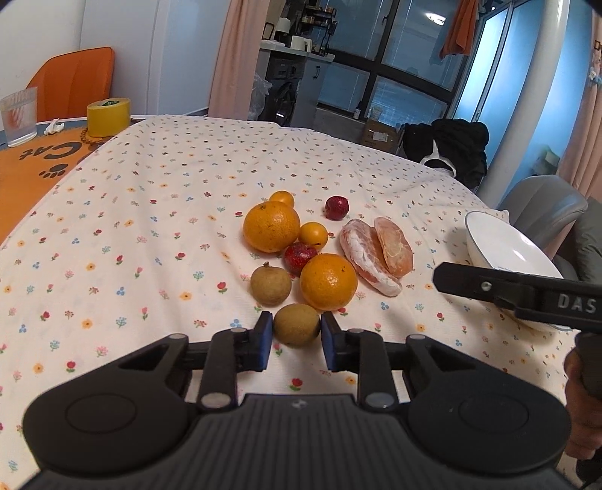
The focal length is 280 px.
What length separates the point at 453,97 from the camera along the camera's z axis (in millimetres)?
2078

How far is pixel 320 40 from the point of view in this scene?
2153 millimetres

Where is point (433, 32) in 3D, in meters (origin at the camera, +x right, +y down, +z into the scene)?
(1.273, -2.082, 1.807)

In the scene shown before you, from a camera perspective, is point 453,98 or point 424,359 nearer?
point 424,359

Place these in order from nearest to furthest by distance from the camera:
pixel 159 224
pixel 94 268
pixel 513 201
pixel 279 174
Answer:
pixel 94 268 < pixel 159 224 < pixel 279 174 < pixel 513 201

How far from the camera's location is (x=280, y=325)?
5.83 inches

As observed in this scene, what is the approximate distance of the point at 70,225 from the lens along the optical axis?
187 mm

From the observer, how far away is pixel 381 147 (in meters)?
2.297

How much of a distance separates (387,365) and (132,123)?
1.780ft

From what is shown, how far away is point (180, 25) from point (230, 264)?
0.935 meters

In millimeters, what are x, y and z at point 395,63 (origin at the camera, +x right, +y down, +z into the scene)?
(926, -1813, 2135)

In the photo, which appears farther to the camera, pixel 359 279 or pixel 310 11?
pixel 310 11

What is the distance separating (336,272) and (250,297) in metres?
0.060

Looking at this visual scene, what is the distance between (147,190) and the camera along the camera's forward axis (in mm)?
251

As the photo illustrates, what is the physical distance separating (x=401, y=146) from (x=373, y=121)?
4.371ft

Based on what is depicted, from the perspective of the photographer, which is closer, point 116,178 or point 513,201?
point 116,178

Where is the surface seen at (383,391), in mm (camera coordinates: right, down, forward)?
(22, 36, 64)

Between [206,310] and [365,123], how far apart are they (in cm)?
273.6

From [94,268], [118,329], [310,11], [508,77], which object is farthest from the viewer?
[310,11]

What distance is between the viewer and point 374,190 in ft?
1.215

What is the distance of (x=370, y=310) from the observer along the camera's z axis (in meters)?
0.204

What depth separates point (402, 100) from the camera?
7.677 feet

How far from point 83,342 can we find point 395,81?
115.22 inches
